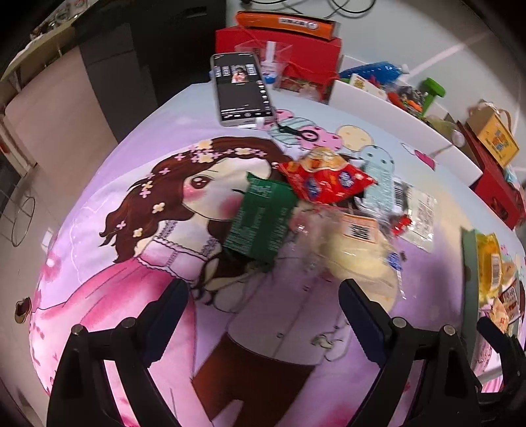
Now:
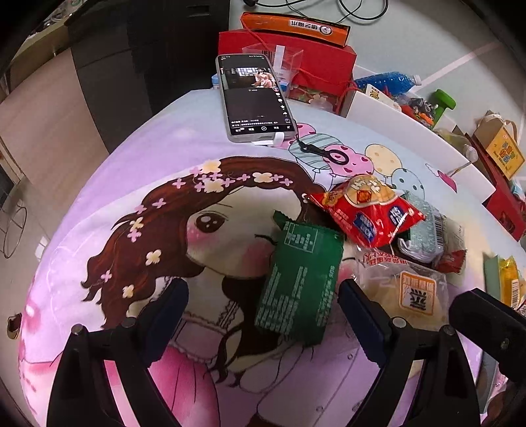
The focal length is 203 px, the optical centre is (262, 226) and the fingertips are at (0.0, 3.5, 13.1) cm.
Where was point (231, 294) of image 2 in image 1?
[213, 233]
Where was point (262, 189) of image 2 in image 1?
[241, 159]
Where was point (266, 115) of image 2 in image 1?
[251, 104]
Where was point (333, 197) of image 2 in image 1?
[295, 165]
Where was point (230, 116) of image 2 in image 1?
[222, 105]
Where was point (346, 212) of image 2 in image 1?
[302, 175]
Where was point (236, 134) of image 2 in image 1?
[225, 120]
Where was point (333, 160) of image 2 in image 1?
[304, 137]
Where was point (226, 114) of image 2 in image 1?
[218, 104]
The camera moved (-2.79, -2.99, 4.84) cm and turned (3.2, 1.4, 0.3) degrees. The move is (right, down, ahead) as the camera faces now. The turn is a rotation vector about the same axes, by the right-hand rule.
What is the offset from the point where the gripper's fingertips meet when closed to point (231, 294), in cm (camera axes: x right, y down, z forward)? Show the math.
Same point in image 1: (213, 233)
Lens distortion: too large to triangulate
Depth by eye ≈ 12.8 cm
Right of the camera ≈ -2.1 cm
Down from the camera ≈ 4.6 cm
Offset = (right, down, depth) - fingertips = (-2.1, 4.6, 12.8) - (0.0, 3.5, 13.1) = (-2.1, 1.1, -0.3) cm
Between the fingers? maybe
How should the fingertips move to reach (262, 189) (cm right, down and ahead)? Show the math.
Same point in image 1: (241, 159)
Lens distortion: small
Without the rotation = (241, 159) rotated by (-3.2, -1.4, -0.3) degrees = (236, 171)
Parallax in x = 236 - 262 = -26 px
Pixels from centre = 236 - 262 = -26 px
Depth = (focal length * move right - pixels from centre * move ahead) / parallax = (203 * (-2.79) - (-26) * 4.84) / (-26) = (-566.37 - (-125.84)) / (-26) = -440.53 / (-26) = 16.9 cm
Right of the camera = (x - centre x) * depth / focal length = (262 - 262) * 16.9 / 203 = 0.0 cm
Down from the camera = (y - centre y) * depth / focal length = (189 - 226) * 16.9 / 203 = -3.1 cm
Offset = (right, down, depth) - fingertips = (0.0, -3.1, 16.9) - (0.0, 3.5, 13.1) = (0.0, -6.6, 3.8) cm
Between the fingers? no
